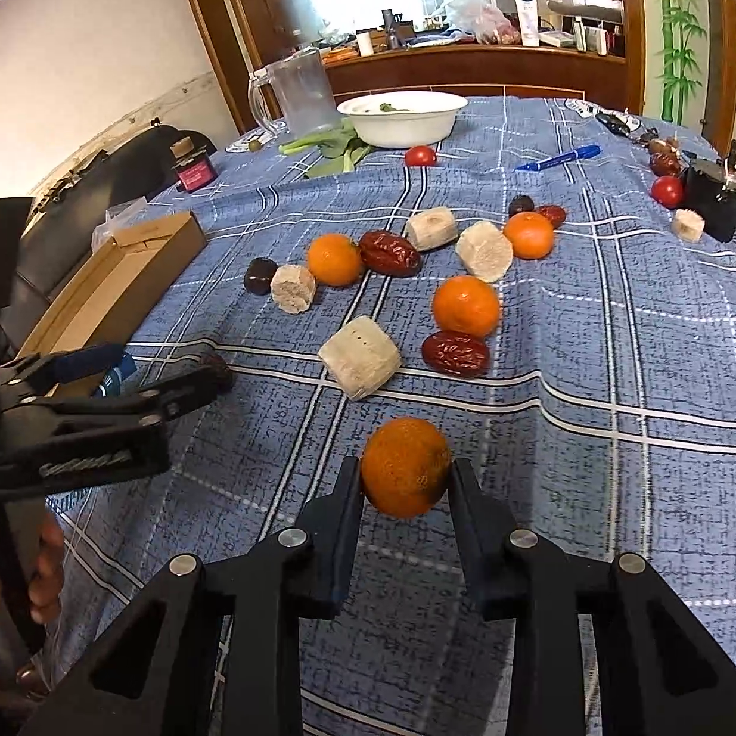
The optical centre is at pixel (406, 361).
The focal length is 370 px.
Query: Compute the position of the round orange mandarin relative to the camera in cm. Axis convention: x right, y down, z forward.
Result: (0.1, 2.8, 10.5)
Query: Give me the signed offset of the dark purple plum from the camera along each of the axes x right, y down, z forward, in cm.
Result: (-9.9, -6.8, 23.6)
Query: From the gripper camera's point of view, where exactly is the wrinkled dark red date? Please answer with x, y, z in cm using the axes x right, y down, z forward.
Result: (2.5, -0.9, 16.8)
